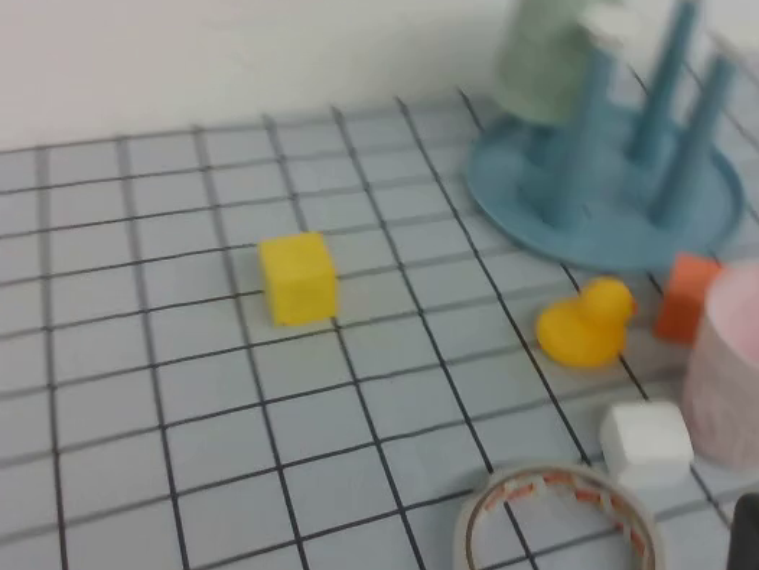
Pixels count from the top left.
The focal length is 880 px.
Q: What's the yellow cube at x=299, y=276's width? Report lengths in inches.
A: roughly 1.4 inches
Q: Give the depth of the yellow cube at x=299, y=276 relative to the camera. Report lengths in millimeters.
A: roughly 463 millimeters
